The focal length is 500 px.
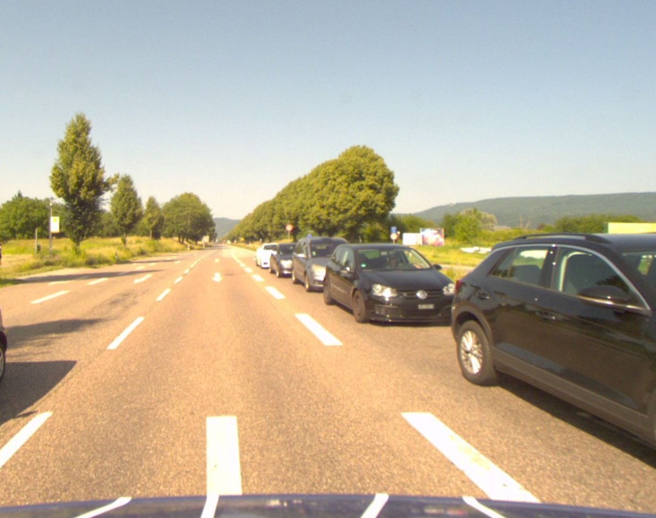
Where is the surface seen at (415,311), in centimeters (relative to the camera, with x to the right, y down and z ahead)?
(137, 87, 893)

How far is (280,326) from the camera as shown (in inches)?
380

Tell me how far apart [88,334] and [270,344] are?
11.8 feet

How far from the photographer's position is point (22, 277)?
22301 millimetres

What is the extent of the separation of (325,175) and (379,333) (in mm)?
73706

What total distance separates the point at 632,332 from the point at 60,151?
127ft

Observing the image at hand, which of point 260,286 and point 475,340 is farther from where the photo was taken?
point 260,286

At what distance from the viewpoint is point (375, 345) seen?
8.31 m

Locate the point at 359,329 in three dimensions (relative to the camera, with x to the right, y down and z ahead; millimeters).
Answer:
(485, 1257, 9371)

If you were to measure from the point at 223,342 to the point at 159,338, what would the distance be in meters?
1.22

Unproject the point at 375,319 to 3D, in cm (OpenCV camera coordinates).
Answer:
(72, 102, 893)

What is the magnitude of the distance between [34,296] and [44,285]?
15.6 ft

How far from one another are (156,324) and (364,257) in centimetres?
441

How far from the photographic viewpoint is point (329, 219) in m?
80.6

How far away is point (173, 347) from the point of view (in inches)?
300

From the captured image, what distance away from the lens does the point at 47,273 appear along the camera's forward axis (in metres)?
25.6

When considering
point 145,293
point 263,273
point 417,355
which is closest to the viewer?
point 417,355

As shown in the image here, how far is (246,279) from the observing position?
2096cm

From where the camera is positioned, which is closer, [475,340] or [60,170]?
[475,340]

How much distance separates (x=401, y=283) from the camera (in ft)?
30.8

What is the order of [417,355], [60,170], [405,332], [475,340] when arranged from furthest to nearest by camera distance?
[60,170] > [405,332] > [417,355] > [475,340]

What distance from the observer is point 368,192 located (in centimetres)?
7706

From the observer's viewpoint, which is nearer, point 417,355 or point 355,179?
point 417,355
